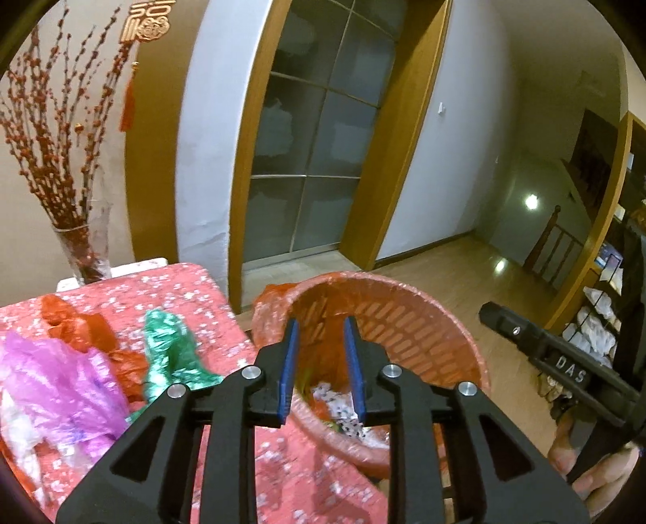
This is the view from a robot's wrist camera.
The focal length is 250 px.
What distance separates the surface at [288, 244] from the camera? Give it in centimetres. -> 154.6 centimeters
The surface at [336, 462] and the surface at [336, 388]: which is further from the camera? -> the surface at [336, 388]
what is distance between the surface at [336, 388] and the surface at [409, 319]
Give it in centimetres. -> 20.7 centimeters
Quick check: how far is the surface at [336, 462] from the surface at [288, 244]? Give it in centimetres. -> 143.7 centimeters
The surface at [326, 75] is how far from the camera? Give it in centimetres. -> 101.1 centimeters
